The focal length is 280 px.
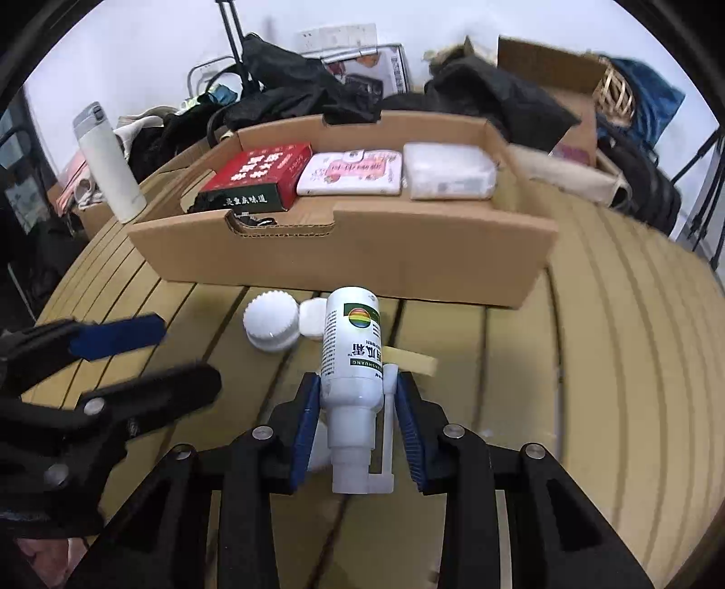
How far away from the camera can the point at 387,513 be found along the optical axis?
107mm

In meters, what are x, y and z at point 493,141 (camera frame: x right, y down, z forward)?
(0.130, -0.158, 0.209)

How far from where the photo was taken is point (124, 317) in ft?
0.657

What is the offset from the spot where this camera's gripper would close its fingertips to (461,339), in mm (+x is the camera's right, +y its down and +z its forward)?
(62, -17, 31)

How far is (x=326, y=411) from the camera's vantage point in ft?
0.348

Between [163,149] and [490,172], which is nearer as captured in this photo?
[490,172]

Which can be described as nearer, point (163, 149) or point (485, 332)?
point (485, 332)

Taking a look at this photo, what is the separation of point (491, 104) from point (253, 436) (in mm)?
394

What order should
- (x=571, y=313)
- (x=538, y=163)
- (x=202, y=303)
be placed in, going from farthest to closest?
(x=538, y=163) > (x=202, y=303) > (x=571, y=313)

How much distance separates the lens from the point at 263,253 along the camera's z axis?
16.6 cm

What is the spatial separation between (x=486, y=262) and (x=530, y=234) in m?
0.030

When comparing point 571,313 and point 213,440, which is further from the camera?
point 571,313

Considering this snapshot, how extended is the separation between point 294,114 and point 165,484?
49.4cm

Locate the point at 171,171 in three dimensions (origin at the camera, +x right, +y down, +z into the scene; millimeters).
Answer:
(-394, -286, 438)

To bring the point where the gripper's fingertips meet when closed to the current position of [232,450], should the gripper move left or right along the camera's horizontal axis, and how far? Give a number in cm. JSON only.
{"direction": "left", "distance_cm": 3.6}

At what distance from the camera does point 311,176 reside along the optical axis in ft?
0.850

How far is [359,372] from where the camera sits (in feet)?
0.335

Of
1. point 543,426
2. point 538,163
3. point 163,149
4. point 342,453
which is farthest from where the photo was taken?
point 163,149

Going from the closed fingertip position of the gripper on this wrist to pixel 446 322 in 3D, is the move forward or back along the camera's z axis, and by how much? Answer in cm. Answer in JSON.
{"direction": "forward", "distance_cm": 3.9}

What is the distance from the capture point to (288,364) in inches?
6.33

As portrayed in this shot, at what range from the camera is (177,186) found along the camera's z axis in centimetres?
21.8

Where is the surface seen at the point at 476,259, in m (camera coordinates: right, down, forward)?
(0.064, -0.026, 0.139)

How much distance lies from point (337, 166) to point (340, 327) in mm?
219

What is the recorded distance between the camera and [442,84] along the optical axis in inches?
10.73

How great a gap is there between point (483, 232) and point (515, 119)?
0.263 metres

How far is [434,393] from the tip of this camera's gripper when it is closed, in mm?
44

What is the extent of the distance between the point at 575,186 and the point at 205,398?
1.489 feet
